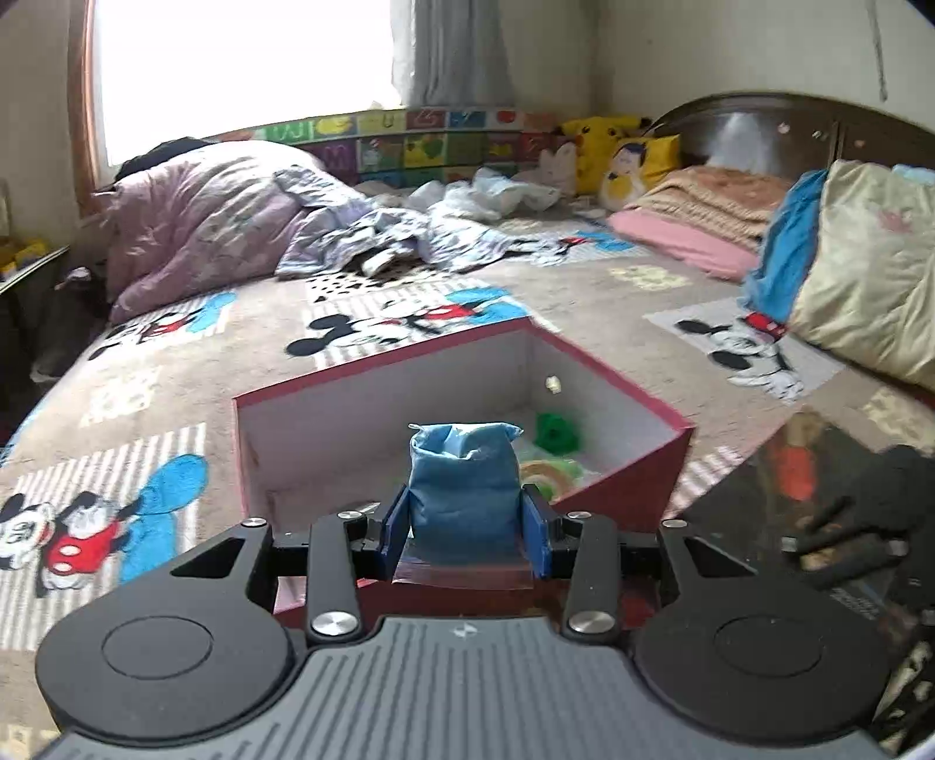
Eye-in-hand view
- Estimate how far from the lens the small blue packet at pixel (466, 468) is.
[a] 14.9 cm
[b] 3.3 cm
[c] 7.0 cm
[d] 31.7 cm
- [a]
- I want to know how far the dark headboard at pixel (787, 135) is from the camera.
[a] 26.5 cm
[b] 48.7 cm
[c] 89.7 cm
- [c]
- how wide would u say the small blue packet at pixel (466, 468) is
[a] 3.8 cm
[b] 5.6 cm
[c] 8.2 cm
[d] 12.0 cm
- [a]
